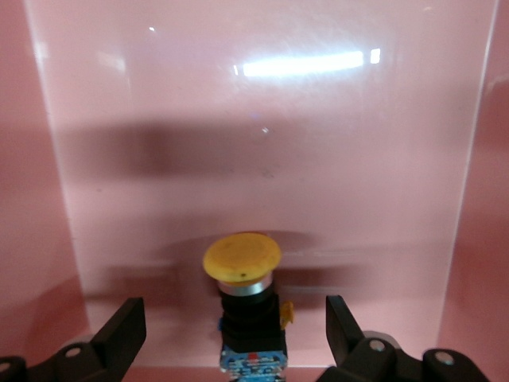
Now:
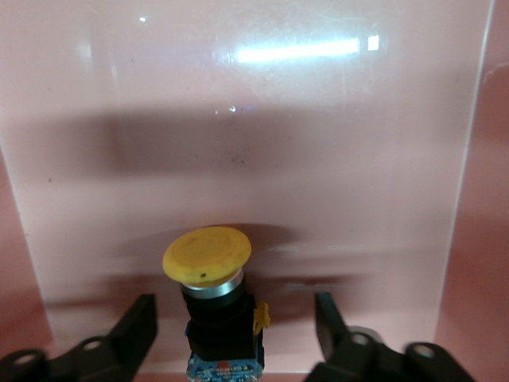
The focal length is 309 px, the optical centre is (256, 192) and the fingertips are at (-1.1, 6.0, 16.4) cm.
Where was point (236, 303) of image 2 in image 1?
[266, 301]
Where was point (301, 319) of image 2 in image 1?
[320, 317]
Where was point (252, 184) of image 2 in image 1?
[279, 195]
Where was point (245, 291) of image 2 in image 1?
[273, 291]
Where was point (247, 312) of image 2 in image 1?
[275, 309]
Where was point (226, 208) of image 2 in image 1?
[255, 216]
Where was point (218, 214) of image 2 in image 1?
[248, 222]
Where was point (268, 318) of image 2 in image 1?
[293, 315]
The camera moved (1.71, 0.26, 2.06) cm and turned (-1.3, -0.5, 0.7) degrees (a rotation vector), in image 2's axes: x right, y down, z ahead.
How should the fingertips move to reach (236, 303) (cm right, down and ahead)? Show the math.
In image 1: (266, 301)
Lens distortion: small
Without the rotation = (266, 301) rotated by (1.3, 0.5, -0.7) degrees = (270, 293)
Parallax in x = 270 - 236 = 34 px
Pixels from centre = 270 - 256 = 14 px
Depth = (focal length * move right - pixels from centre * move ahead) / parallax = (309 * 1.71 - 14 * 2.06) / 34 = (528.39 - 28.84) / 34 = 499.55 / 34 = 14.7 cm
Right of the camera = (x - centre x) * depth / focal length = (236 - 256) * 14.7 / 309 = -1.0 cm
Down from the camera = (y - centre y) * depth / focal length = (303 - 192) * 14.7 / 309 = 5.3 cm
From the fingertips = (right, down, depth) - fingertips = (-1.0, 5.3, 14.7) - (-1.1, 6.0, 16.4) = (0.1, -0.7, -1.7) cm
Between the fingers? yes
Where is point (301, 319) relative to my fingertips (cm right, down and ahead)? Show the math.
In image 1: (320, 317)
Lens distortion: small
Without the rotation = (320, 317) rotated by (1.3, 0.5, -0.7) degrees = (324, 308)
Parallax in x = 324 - 301 = 23 px
Pixels from centre = 324 - 256 = 68 px
Depth = (focal length * move right - pixels from centre * move ahead) / parallax = (309 * 1.71 - 68 * 2.06) / 23 = (528.39 - 140.08) / 23 = 388.31 / 23 = 16.9 cm
Right of the camera = (x - centre x) * depth / focal length = (301 - 256) * 16.9 / 309 = 2.5 cm
Down from the camera = (y - centre y) * depth / focal length = (319 - 192) * 16.9 / 309 = 6.9 cm
From the fingertips = (right, down, depth) - fingertips = (2.5, 6.9, 16.9) - (-1.1, 6.0, 16.4) = (3.6, 0.9, 0.5) cm
Between the fingers? maybe
